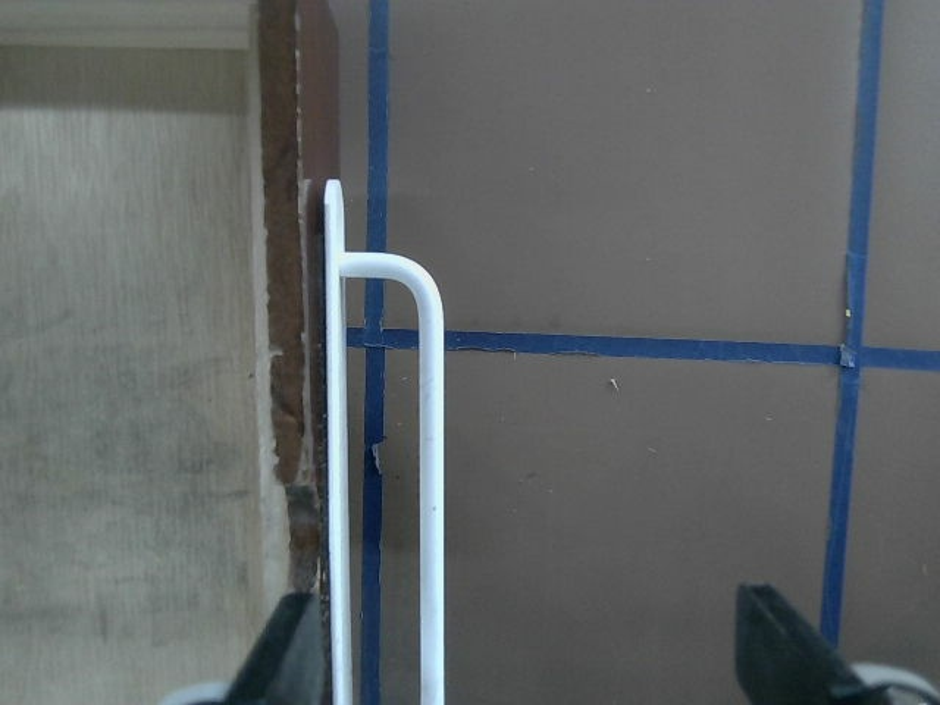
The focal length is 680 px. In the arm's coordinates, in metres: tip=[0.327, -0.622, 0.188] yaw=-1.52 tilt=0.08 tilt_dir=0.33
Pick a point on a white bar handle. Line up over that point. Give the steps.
White bar handle: pixel (344, 265)
Where the gripper would land: (508, 457)
Gap right in the image ≈ -0.048 m
Gap up in the image ≈ 0.083 m
Image right, in the arm's axes = (cos(yaw), sin(yaw)) = (cos(-1.52), sin(-1.52)) = (0.051, -0.999)
Image up, in the arm's axes = (-sin(yaw), cos(yaw)) = (0.999, 0.051)
Move = gap right * image right + gap up * image up = -0.048 * (0.051, -0.999) + 0.083 * (0.999, 0.051) = (0.080, 0.052) m
Goal = tip + move = (0.327, -0.622) + (0.080, 0.052) = (0.407, -0.570) m
Length of the move = sqrt(0.080^2 + 0.052^2) = 0.095 m
Lined up to begin with (within 0.02 m)? 0.095 >= 0.02, so no
